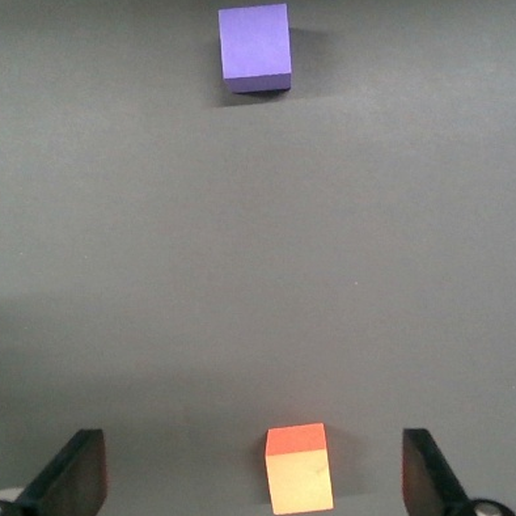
Is the orange block located at (295, 449) small enough across to fit a 0.1 m opening?
Yep
